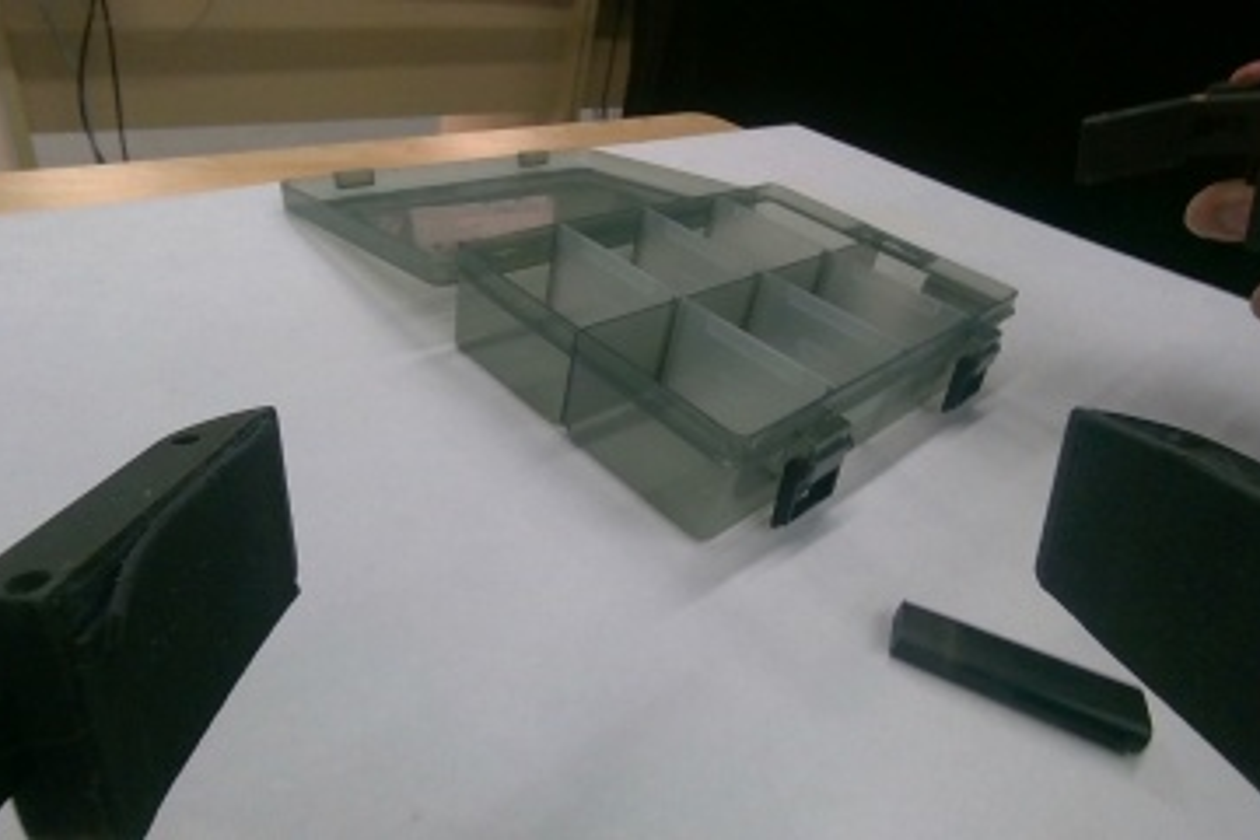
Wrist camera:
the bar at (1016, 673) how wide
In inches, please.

0.6

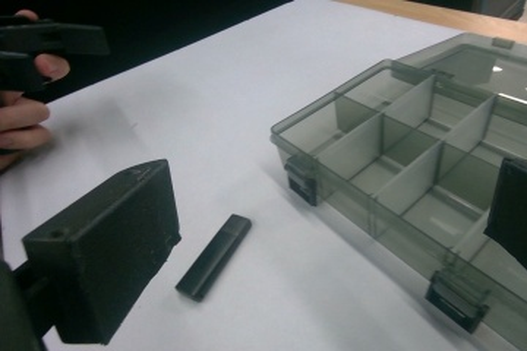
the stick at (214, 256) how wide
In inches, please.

0.7

